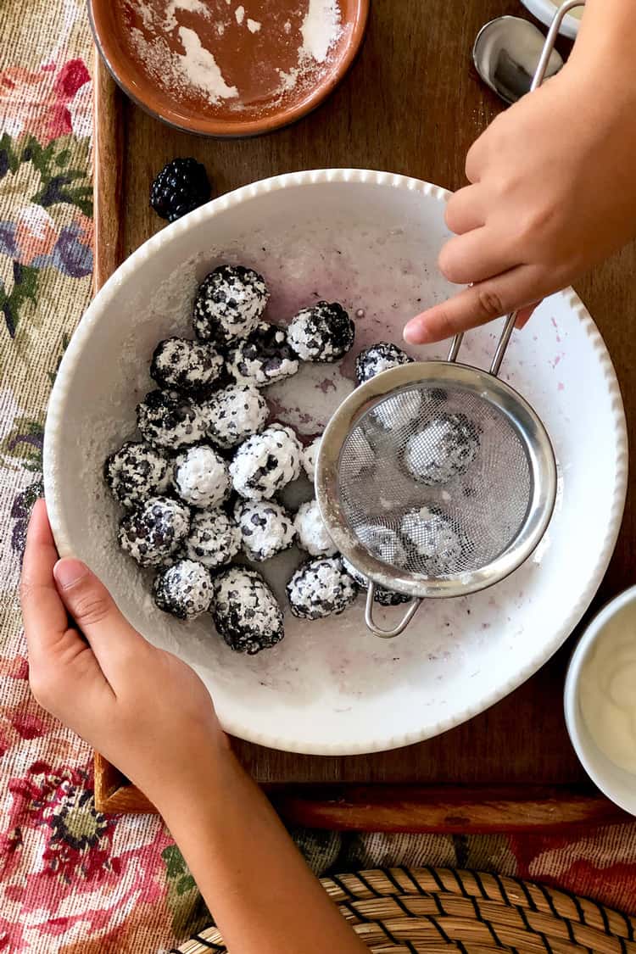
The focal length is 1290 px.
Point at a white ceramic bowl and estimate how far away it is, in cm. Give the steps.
Position in the image: (382, 294)
Opposite edges: (197, 213), (488, 704)
Size in the image = √((488 - 197)² + (704 - 213)²) = 571 px
True size ≈ 19.6 cm
Depth = focal length · true size / size in the image = 1290 · 19.6 / 571 = 44.3 cm
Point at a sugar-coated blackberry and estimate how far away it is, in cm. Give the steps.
Position in the image: (246, 610)
Opposite edges: (227, 570), (263, 649)
Size in the image = √((263 - 227)² + (649 - 570)²) = 87 px
True size ≈ 3.0 cm
Depth = focal length · true size / size in the image = 1290 · 3.0 / 87 = 44.5 cm
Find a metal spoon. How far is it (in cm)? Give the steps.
Position in the image: (511, 56)
Opposite edges: (496, 19), (526, 92)
Size in the image = √((526 - 496)² + (92 - 19)²) = 79 px
True size ≈ 2.7 cm
Depth = focal length · true size / size in the image = 1290 · 2.7 / 79 = 44.1 cm
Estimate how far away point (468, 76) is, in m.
0.450
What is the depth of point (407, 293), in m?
0.464
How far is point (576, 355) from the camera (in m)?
0.433
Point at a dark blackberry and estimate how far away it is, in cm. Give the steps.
Position in the image: (321, 333)
Opposite edges: (287, 342), (353, 325)
Size in the image = √((353 - 287)² + (342 - 325)²) = 68 px
True size ≈ 2.3 cm
Depth = focal length · true size / size in the image = 1290 · 2.3 / 68 = 43.6 cm
